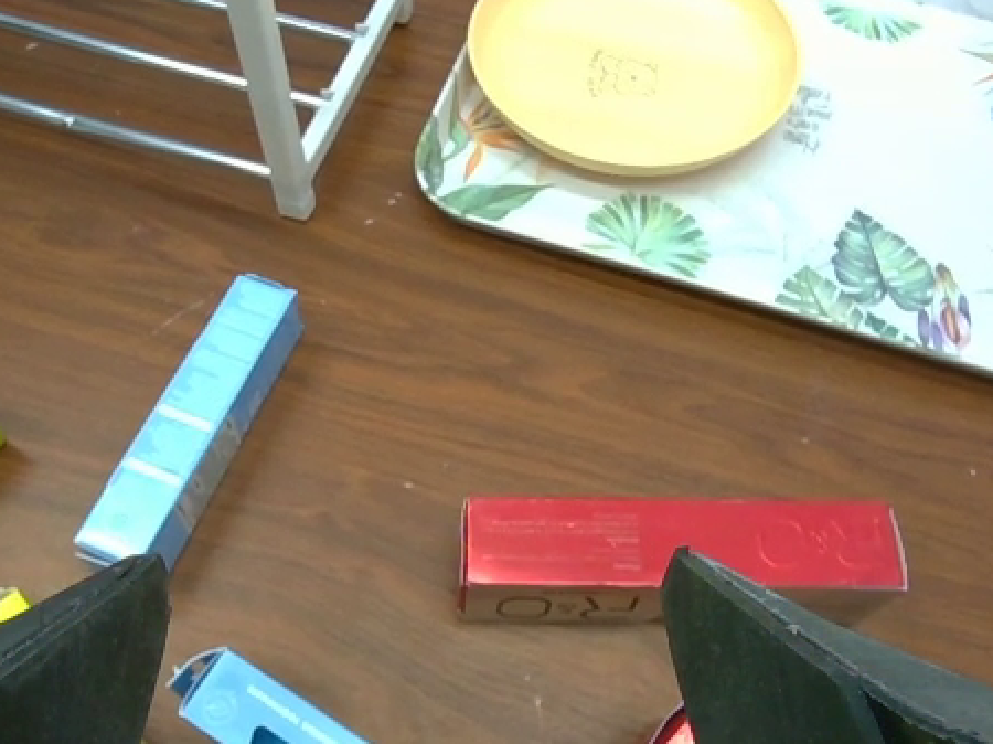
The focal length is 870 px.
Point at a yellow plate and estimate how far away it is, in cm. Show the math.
Position in the image: (632, 51)
Opposite edges: (466, 56), (797, 56)
Apparent span = 797 - 466 = 331 px
Real span ~ 20.1 cm
Distance from the camera = focal length * real span / apparent span = 870 * 20.1 / 331 = 52.8 cm
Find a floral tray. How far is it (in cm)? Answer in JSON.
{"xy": [934, 254], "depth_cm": 48.7}
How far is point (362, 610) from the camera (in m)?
0.406
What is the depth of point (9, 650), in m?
0.099
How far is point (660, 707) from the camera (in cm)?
38.9
